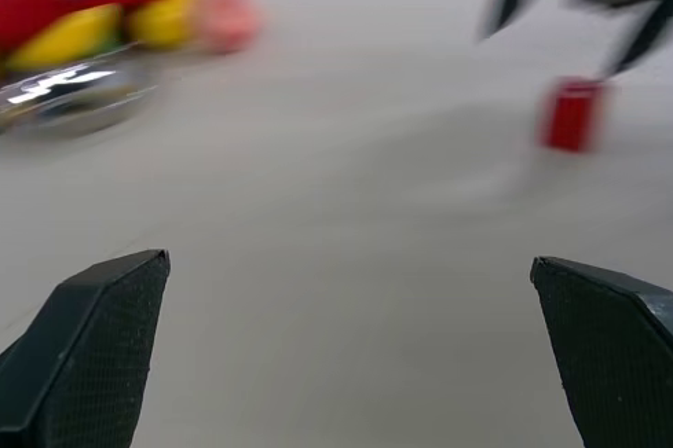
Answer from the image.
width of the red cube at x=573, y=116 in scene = 2.7cm
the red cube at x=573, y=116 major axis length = 4.5cm
